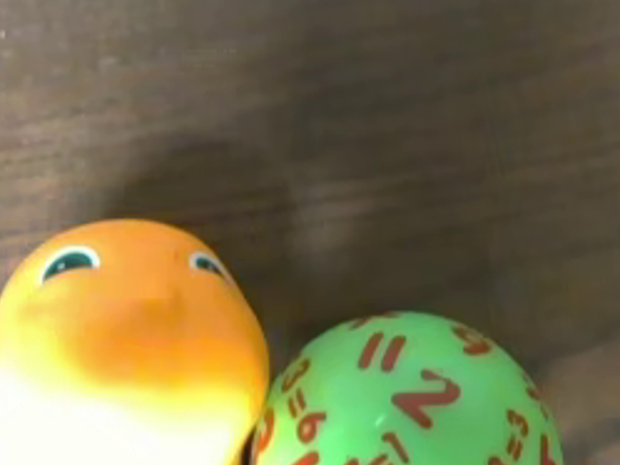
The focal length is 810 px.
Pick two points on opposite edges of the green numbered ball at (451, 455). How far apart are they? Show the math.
Actual size ≈ 6.2 cm
Endpoints: (252, 455), (561, 455)
Size in the image = 561 - 252 = 309 px
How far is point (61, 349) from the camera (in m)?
0.153
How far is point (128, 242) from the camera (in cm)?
16.6
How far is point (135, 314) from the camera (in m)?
0.156
